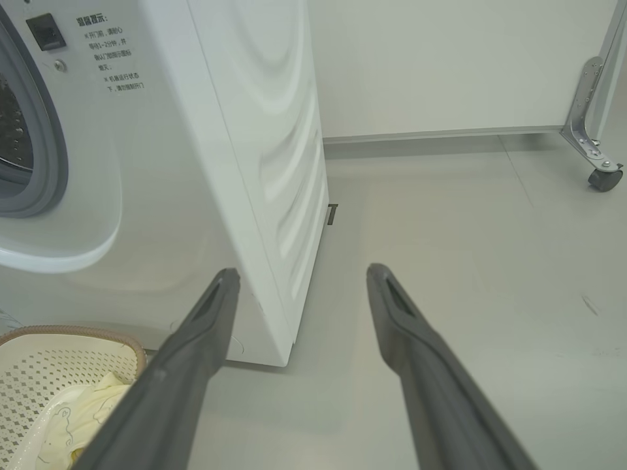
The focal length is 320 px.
Q1. Find the distance between the surface at column 186, row 366 and the camera. [inches] Digits only.
A1. 2.8

Q2. Depth to the washing machine near column 253, row 130, please. [inches] Digits only.
A2. 13.0

Q3. Depth of the surface at column 215, row 34 from the viewer (inches)? Digits only.
A3. 9.9

Q4. Estimate the distance that separates the washing machine near column 253, row 130 and the surface at column 215, row 34. [inches] Digits only.
A4. 3.8

Q5. Checking: how far is the surface at column 213, row 59 from the surface at column 399, row 446 (inches)? Digits only.
A5. 18.8

Q6. Estimate how far the surface at column 330, row 335 lies from the surface at column 186, row 366 in the physical scene. [inches] Digits only.
A6. 19.3

Q7. Depth estimate for the surface at column 399, row 446, please. [inches] Digits only.
A7. 16.2

